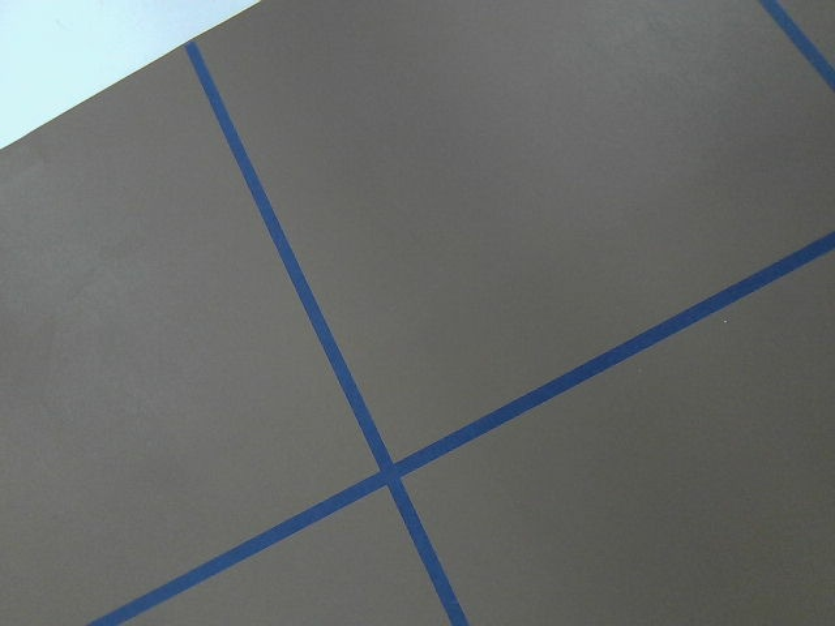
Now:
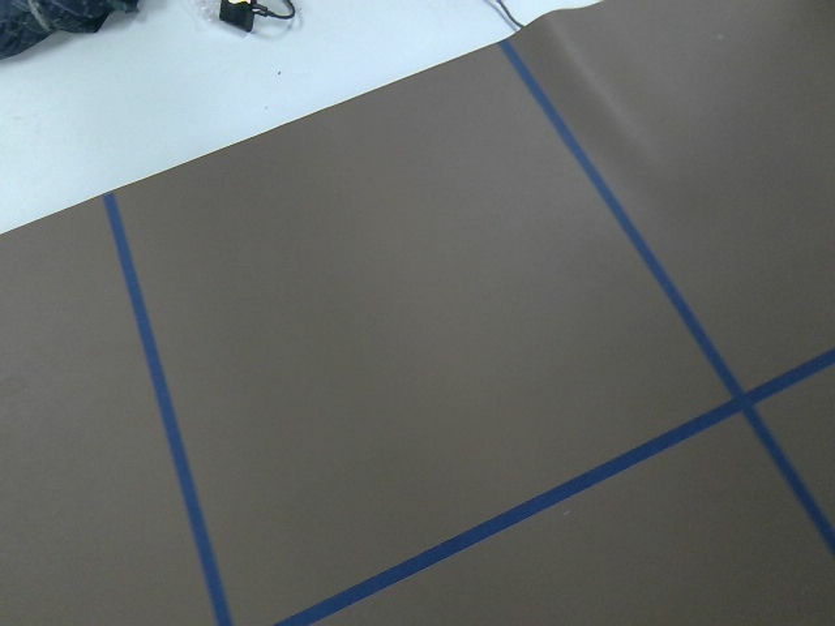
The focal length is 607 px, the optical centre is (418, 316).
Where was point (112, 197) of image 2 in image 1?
[194, 45]
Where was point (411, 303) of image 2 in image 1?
[529, 118]
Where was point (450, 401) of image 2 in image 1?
[582, 217]
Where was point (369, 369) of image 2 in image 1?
[490, 193]
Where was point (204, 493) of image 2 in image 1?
[334, 331]
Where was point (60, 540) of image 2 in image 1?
[202, 386]
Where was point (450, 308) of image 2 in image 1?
[573, 118]
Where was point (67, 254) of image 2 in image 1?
[159, 109]
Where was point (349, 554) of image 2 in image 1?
[489, 379]
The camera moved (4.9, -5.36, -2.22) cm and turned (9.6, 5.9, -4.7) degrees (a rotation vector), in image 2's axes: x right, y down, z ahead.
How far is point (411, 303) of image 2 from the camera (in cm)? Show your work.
In image 1: (529, 118)
Lens distortion: small
With the camera's turn undone = (529, 118) rotated by (-9.6, -5.9, 4.7) degrees = (473, 234)
Shift in y = 234 - 303 = -69 px
Pixels from centre = 234 - 316 = -82 px
Depth = (focal length * move down - pixels from centre * move ahead) / shift = (607 * (-5.36) - (-82) * (-2.22)) / (-69) = (-3253.52 - 182.04) / (-69) = -3435.56 / (-69) = 49.8 cm
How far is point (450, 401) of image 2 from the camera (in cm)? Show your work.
In image 1: (582, 217)
Lens distortion: small
With the camera's turn undone = (582, 217) rotated by (-9.6, -5.9, 4.7) degrees = (518, 331)
Shift in y = 331 - 401 = -70 px
Pixels from centre = 331 - 316 = 15 px
Depth = (focal length * move down - pixels from centre * move ahead) / shift = (607 * (-5.36) - 15 * (-2.22)) / (-70) = (-3253.52 - (-33.3)) / (-70) = -3220.22 / (-70) = 46.0 cm
